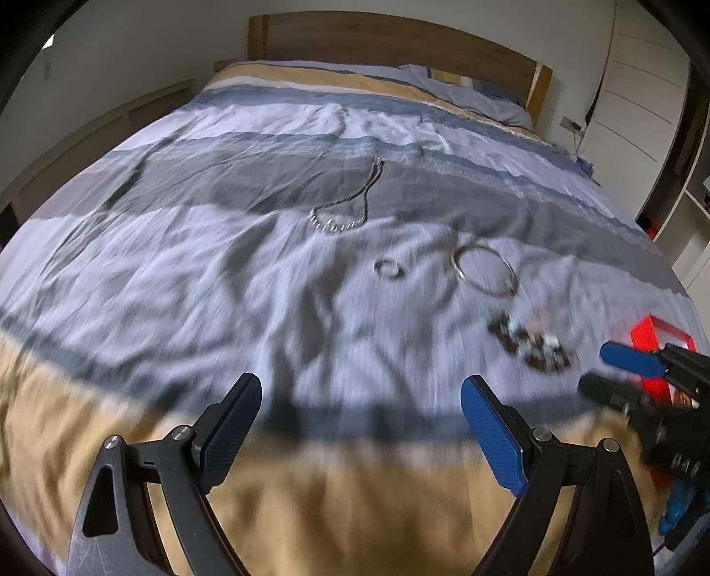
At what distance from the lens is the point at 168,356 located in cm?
14.0

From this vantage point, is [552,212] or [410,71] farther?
[410,71]

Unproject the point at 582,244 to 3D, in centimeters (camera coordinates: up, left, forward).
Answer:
(8.8, -34.1, 31.3)

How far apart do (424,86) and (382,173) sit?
1.133 metres

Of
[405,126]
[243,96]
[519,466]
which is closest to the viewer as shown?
[519,466]

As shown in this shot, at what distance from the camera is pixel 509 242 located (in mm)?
272

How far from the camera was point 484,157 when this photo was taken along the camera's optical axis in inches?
18.95

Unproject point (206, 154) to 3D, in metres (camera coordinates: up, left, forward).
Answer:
(0.228, 0.240, 0.328)

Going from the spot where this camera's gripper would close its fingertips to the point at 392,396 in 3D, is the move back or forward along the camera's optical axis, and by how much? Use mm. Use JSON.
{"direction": "forward", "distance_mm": 20}

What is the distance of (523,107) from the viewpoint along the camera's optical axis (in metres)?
1.158

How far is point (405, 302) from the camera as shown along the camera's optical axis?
0.638 feet

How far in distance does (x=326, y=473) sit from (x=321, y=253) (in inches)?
6.21

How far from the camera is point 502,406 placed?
0.276 ft

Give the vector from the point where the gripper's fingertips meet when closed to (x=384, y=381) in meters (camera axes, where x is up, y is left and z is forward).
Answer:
(-0.012, -0.014, 0.025)

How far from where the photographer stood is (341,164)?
333 mm

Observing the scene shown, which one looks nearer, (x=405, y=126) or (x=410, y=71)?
(x=405, y=126)

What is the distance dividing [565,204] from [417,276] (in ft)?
1.476

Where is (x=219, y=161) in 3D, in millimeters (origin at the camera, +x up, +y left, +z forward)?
(200, 201, 313)

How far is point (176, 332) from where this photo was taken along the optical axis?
151 millimetres

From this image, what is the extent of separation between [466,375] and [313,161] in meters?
0.318

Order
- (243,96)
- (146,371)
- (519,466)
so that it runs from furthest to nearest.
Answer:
(243,96)
(146,371)
(519,466)

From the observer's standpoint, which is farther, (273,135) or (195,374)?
(273,135)

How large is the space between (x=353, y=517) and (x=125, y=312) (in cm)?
20.7

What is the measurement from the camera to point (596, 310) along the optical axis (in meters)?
0.228

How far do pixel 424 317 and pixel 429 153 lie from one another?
1.180 ft

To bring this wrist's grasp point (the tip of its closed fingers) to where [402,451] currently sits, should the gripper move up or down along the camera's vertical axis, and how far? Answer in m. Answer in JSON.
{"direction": "down", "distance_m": 0.045}

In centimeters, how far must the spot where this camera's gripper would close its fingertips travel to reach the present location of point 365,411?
2.8
